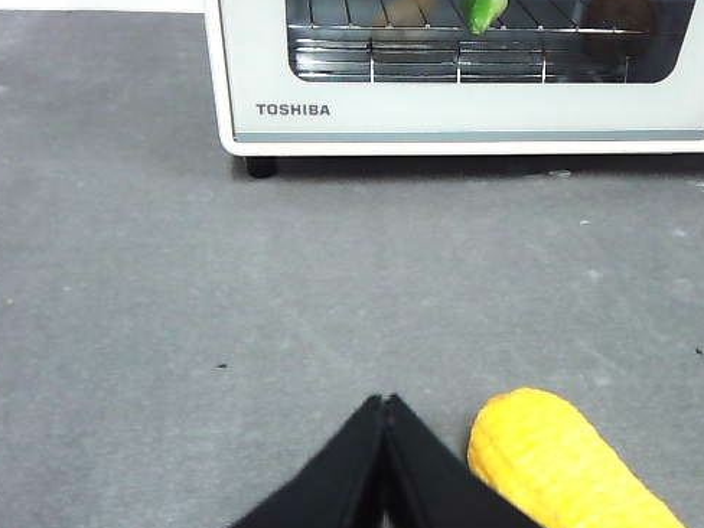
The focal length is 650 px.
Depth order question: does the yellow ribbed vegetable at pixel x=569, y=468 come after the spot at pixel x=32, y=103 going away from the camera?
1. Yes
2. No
2
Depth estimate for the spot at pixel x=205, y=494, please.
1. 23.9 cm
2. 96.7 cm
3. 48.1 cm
1
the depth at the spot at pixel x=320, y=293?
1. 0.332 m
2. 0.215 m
1
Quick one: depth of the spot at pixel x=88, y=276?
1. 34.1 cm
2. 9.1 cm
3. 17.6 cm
1
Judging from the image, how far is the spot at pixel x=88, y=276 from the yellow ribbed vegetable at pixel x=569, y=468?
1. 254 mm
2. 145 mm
1
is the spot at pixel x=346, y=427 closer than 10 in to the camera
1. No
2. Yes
2
